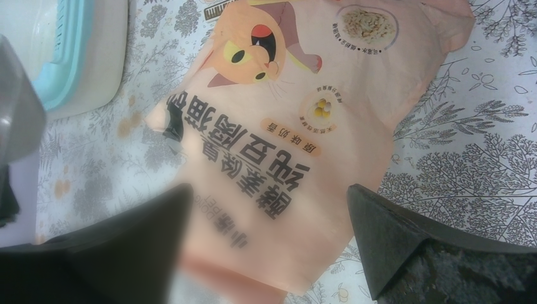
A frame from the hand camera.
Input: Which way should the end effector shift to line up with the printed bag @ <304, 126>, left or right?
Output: Right!
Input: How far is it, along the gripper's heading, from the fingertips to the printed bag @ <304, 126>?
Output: Around 7.2 cm forward.
